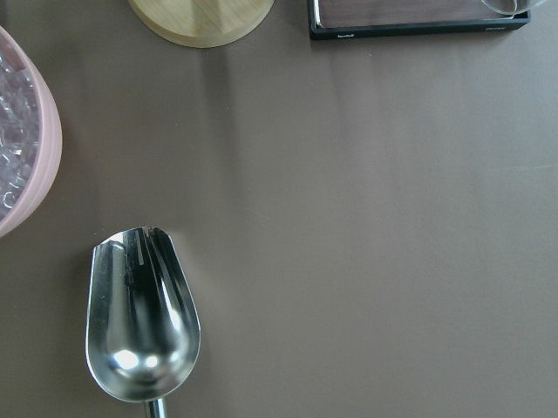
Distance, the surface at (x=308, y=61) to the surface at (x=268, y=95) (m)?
~0.051 m.
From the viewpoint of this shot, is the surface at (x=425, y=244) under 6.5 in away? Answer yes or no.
No.
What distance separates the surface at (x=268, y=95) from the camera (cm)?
~38.8 cm.
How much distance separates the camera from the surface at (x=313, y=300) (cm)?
~38.5 cm.
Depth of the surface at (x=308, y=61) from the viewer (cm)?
~39.0 cm.
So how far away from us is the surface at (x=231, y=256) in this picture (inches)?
~15.1 in.
